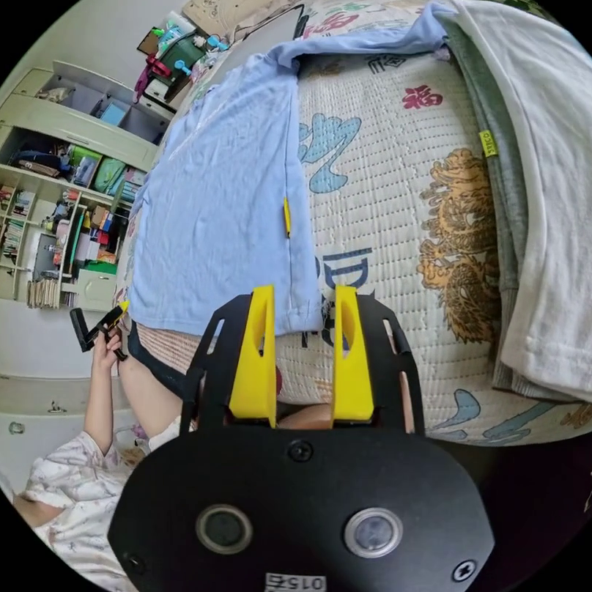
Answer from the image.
Which is closer to the camera if you compare the spot at pixel (x=256, y=223) and the spot at pixel (x=180, y=265)?
spot at pixel (x=256, y=223)

Check: the spot at pixel (x=336, y=174) nearer than 10 centimetres to camera?
Nope.

Given the spot at pixel (x=163, y=415) and the spot at pixel (x=327, y=201), return the one closer to the camera.
spot at pixel (x=327, y=201)

Find how much deeper the spot at pixel (x=127, y=261) is than the spot at pixel (x=463, y=316) in this image. I need it in cm.
88.6

What's the distance between the spot at pixel (x=180, y=265) and the spot at pixel (x=127, y=261) (cm)?
98.7

